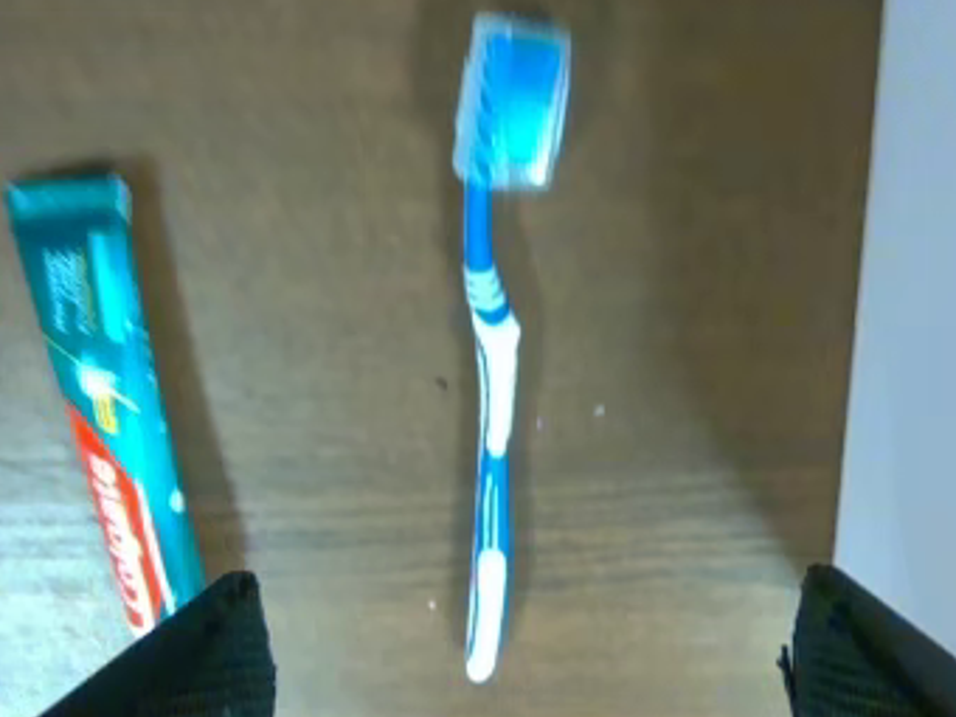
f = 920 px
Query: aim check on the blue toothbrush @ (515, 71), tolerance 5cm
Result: yes
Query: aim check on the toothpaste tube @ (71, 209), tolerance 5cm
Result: no
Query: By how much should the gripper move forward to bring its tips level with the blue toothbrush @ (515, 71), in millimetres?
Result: 133
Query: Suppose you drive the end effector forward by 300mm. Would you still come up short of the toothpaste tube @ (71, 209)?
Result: no
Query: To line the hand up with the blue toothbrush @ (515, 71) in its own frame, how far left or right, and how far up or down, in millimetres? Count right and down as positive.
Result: (-5, -27)
